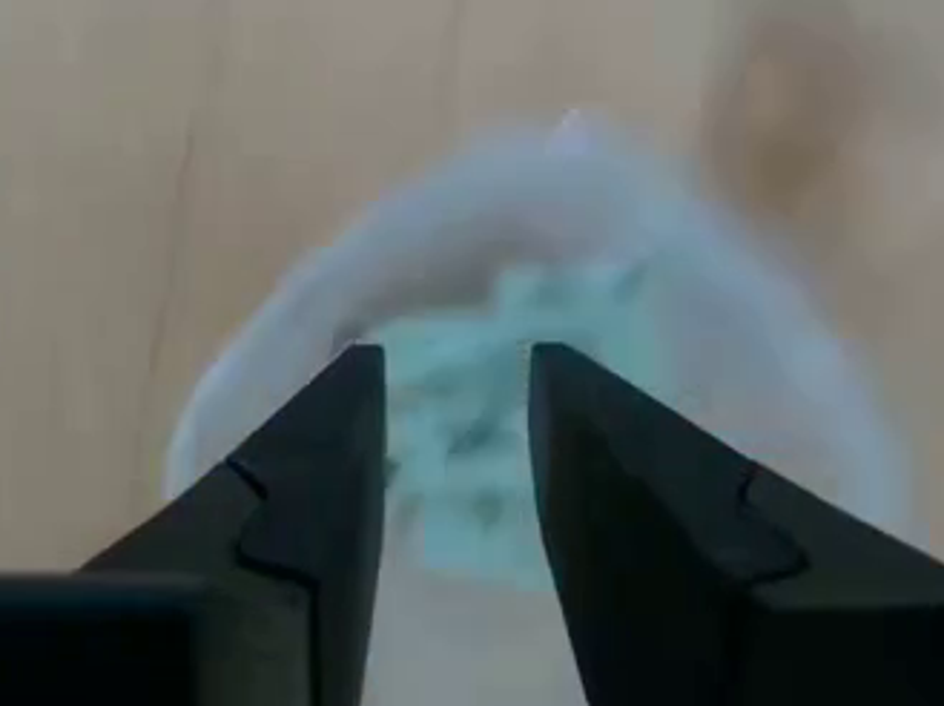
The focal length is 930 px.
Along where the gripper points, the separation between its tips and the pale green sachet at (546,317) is six centimetres.
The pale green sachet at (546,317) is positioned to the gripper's right.
